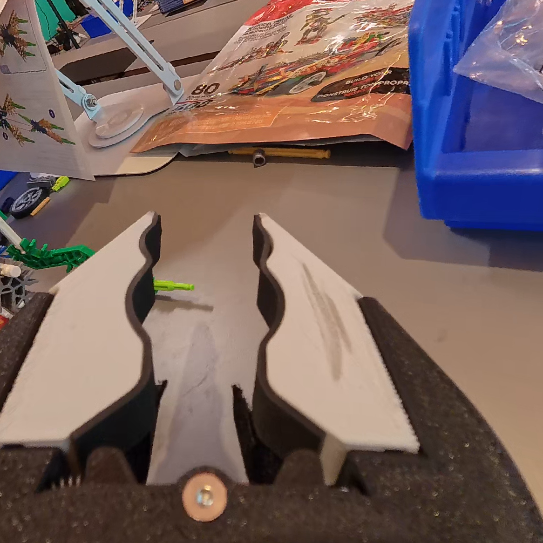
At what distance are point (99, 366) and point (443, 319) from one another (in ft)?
0.493

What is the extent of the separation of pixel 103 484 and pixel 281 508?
0.026 meters

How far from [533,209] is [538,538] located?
0.127 m

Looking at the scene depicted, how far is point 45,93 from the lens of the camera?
0.850 ft

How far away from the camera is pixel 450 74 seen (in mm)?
178

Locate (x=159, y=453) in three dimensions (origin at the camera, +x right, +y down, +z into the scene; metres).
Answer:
(-0.054, 0.085, 0.172)

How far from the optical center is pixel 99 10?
27.7 centimetres

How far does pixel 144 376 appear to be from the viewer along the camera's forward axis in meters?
0.070

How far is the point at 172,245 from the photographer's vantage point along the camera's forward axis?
25.8 cm

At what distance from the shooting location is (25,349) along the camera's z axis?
0.233ft

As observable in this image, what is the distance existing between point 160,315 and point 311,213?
112 mm

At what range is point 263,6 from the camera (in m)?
0.486

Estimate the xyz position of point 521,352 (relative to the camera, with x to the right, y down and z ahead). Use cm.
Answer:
(9.1, 3.0, 16.3)

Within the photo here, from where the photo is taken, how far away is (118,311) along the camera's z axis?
84mm

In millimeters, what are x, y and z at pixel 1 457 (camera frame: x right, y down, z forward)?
(-43, 30, 54)

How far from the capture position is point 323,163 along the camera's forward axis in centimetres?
26.5
